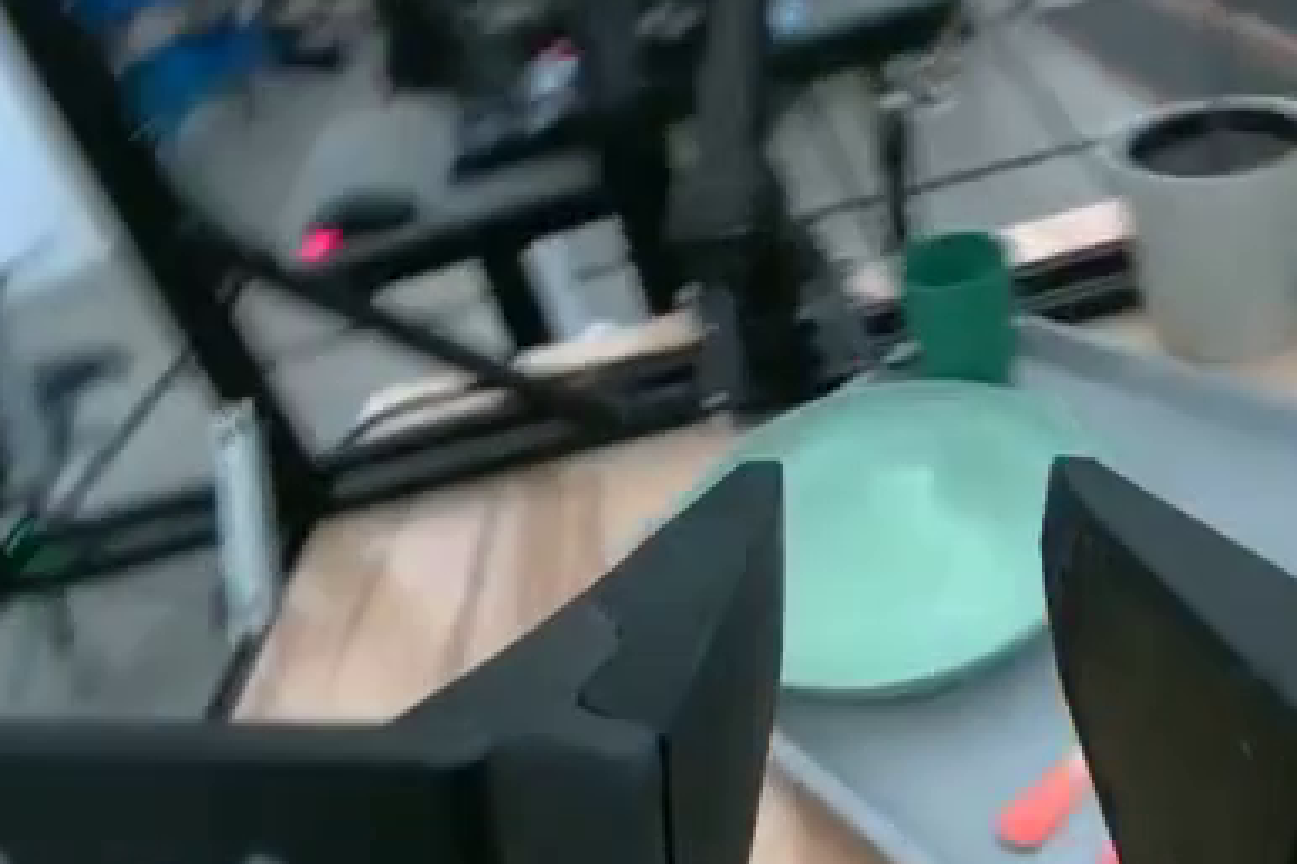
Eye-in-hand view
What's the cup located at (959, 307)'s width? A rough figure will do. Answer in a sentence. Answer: I'd estimate 8 cm.
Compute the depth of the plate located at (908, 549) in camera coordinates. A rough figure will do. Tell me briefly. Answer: Approximately 64 cm.
